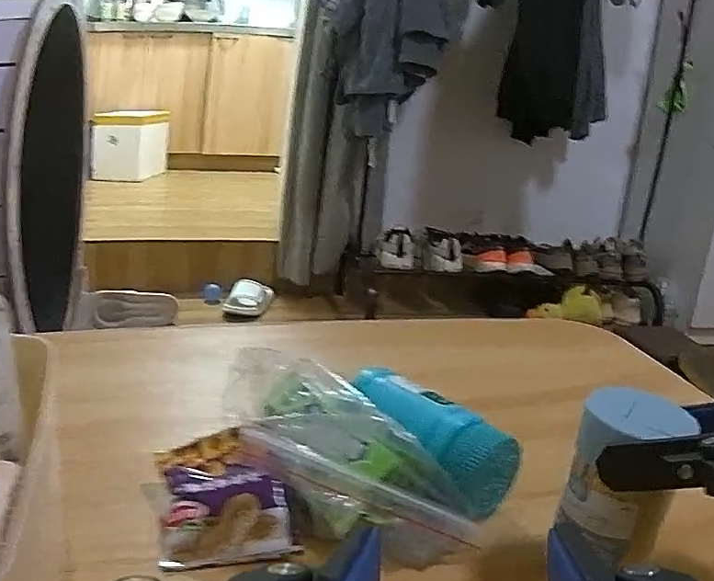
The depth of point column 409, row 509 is 0.27 meters.
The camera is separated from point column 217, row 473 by 0.30 meters.
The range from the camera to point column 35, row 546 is 0.19 meters.
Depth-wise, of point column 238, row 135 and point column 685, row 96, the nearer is point column 685, row 96.
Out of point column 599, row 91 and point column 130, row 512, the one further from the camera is point column 599, row 91.
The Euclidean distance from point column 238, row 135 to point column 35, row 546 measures 3.47 meters.
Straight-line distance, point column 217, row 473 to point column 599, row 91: 1.81 meters.
